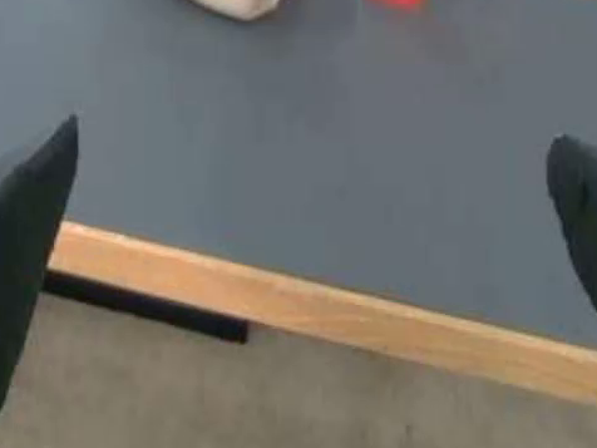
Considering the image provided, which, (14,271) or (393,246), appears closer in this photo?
(14,271)

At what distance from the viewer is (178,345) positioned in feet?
3.987

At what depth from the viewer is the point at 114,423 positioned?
108.7cm

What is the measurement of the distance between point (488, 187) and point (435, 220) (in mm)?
48

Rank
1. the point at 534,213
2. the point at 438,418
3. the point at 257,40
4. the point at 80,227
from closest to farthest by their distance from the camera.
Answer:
the point at 80,227, the point at 534,213, the point at 257,40, the point at 438,418

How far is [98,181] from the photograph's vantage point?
0.294 meters

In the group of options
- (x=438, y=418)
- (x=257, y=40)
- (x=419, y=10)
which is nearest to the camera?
(x=257, y=40)

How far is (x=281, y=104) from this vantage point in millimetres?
368

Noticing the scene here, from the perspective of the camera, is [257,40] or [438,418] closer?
[257,40]

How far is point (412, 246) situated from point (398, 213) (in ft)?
0.062

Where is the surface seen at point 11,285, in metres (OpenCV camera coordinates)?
(-0.048, 0.008, 0.100)

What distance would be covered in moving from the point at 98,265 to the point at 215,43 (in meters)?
0.160

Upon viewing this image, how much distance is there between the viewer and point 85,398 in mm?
1104

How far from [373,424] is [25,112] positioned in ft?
3.234

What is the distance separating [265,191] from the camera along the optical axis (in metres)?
0.315

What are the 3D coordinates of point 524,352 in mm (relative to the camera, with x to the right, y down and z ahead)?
(104, 43, 292)

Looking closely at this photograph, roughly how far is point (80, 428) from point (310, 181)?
88.0cm

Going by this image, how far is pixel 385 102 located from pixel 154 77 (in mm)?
146

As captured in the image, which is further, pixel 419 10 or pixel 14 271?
pixel 419 10

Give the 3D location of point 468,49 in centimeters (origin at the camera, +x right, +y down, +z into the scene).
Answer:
(12.8, -10.0, 46.5)

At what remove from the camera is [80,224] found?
27.5 cm

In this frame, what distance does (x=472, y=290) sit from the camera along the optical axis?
30.1 centimetres

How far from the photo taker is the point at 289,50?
1.340 ft
